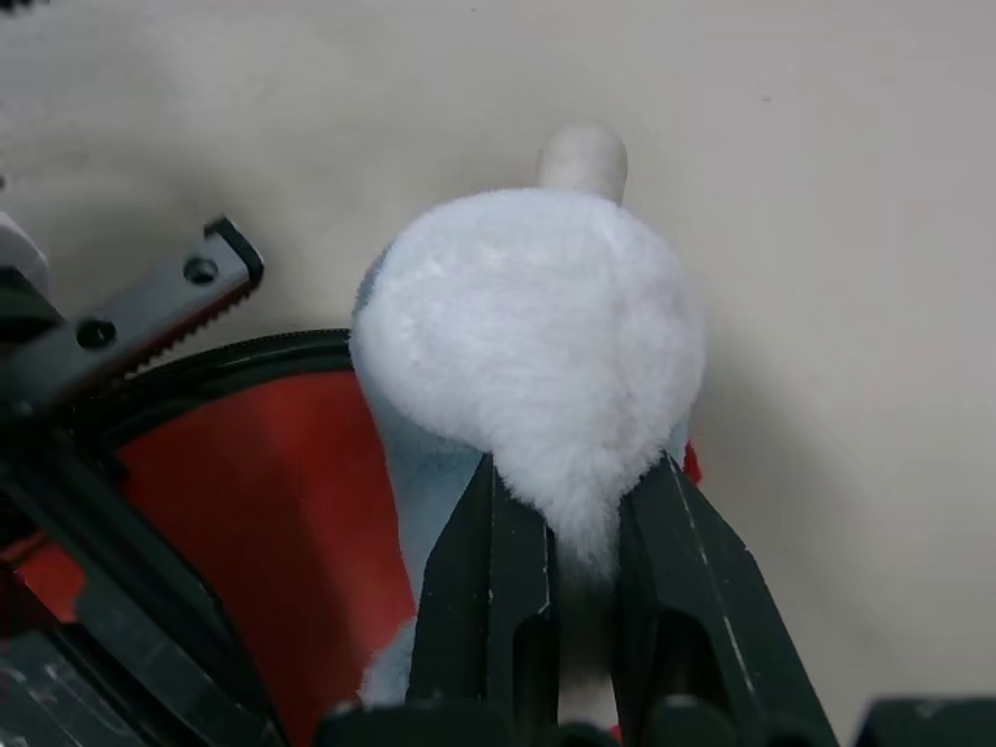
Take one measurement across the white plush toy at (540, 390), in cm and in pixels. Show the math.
Real span ≈ 6.2 cm
Edges: (490, 194), (608, 655)
Span in pixels = √((608 − 490)² + (655 − 194)²) = 476 px
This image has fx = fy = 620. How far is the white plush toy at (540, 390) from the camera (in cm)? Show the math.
Distance from the camera = focal length × real span ÷ span in pixels = 620 × 6.2 ÷ 476 = 8.1 cm
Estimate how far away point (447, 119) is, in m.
0.202
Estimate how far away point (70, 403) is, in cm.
10.3
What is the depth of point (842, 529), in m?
0.144
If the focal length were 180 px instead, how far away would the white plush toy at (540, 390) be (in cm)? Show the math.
Distance from the camera = focal length × real span ÷ span in pixels = 180 × 6.2 ÷ 476 = 2.3 cm
